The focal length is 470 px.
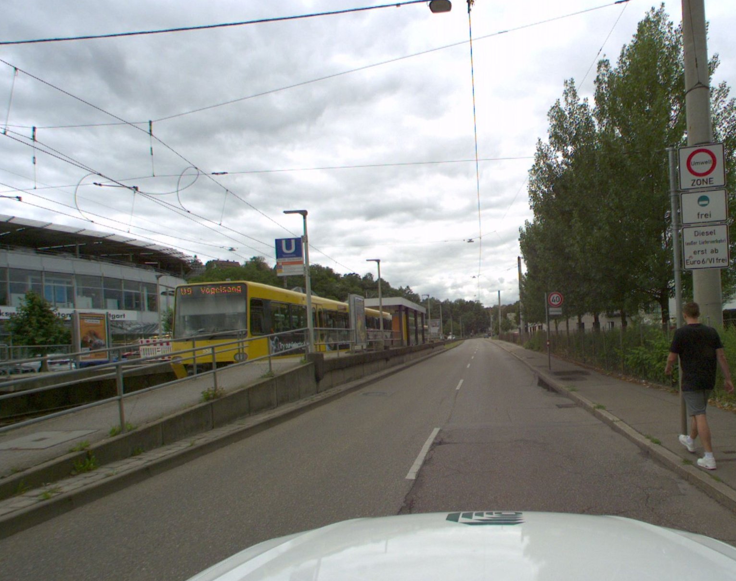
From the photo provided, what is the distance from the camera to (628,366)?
12951mm

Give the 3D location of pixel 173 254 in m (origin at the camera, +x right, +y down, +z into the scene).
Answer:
(-21.65, -3.80, 62.21)

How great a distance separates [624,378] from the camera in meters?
12.6

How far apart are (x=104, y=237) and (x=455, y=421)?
52238 mm

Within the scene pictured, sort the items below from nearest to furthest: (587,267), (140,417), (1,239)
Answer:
(140,417) → (587,267) → (1,239)

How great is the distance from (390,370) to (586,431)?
14.2 meters

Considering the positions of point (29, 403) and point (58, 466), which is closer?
point (58, 466)

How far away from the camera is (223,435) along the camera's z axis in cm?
776

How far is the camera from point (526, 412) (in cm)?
893

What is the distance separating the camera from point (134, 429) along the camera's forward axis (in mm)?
6926

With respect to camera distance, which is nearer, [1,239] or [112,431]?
[112,431]

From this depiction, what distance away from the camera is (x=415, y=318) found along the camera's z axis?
106ft

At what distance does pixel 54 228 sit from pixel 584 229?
47.9 meters

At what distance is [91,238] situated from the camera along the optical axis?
176 feet

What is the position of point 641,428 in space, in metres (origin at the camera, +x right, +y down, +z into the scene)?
(4.11, 2.04, 6.19)

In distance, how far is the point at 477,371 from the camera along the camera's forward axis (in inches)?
798

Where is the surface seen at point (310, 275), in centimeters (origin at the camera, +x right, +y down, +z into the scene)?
(-142, -37, 1356)

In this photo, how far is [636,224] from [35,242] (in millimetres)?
58666

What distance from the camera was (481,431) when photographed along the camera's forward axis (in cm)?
742

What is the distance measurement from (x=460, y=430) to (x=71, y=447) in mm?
5159

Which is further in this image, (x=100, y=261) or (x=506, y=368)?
(x=100, y=261)

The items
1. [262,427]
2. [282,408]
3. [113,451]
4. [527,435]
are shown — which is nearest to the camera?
[113,451]

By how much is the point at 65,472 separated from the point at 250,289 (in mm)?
10266
